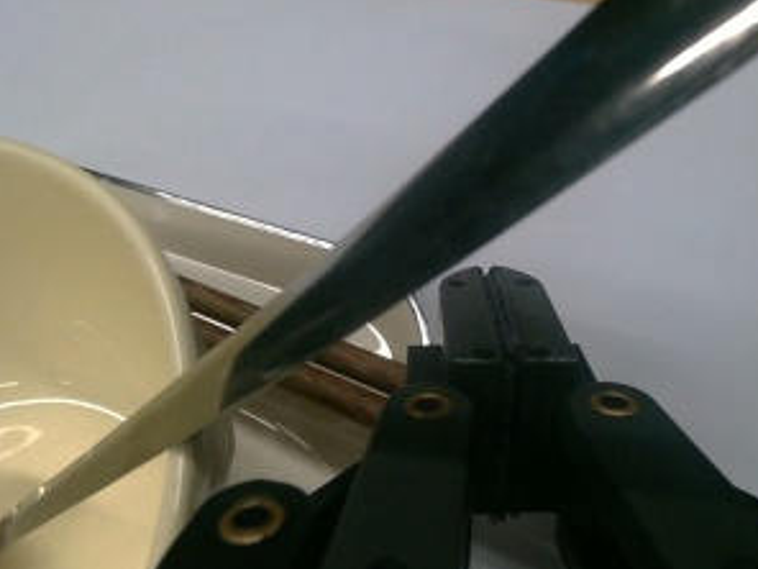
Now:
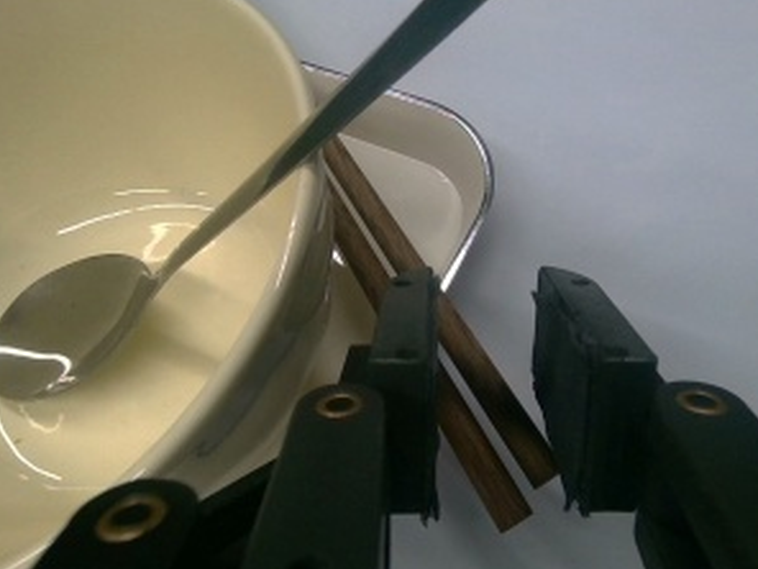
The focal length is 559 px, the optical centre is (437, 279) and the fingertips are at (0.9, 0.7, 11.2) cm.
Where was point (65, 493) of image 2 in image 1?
out of view
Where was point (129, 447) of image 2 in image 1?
out of view
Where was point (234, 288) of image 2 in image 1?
[114, 503]
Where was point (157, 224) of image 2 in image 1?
out of view
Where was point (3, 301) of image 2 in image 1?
out of view
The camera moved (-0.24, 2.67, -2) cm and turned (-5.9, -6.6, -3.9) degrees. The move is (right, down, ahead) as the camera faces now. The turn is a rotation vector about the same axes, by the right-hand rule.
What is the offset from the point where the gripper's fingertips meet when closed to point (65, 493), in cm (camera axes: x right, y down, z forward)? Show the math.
Same point in image 1: out of view, so can't triangulate
Depth ≈ 12.0 cm
Right of the camera ≈ -8.1 cm
Down from the camera ≈ 4.7 cm
Offset = (right, down, depth) − fingertips = (-8.1, 4.7, 12.0) − (0.9, 0.7, 11.2) = (-9.0, 4.0, 0.8) cm
Would closing now pinch that exact spot? no
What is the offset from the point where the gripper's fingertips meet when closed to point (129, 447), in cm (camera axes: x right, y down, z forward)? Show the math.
Same point in image 1: out of view, so can't triangulate
Depth ≈ 12.5 cm
Right of the camera = (x − centre x) × depth / focal length = (129 − 437) × 12.5 / 559 = -6.9 cm
Down from the camera = (y − centre y) × depth / focal length = (447 − 279) × 12.5 / 559 = 3.8 cm
Offset = (right, down, depth) − fingertips = (-6.9, 3.8, 12.5) − (0.9, 0.7, 11.2) = (-7.8, 3.1, 1.3) cm
Would closing now pinch that exact spot? no
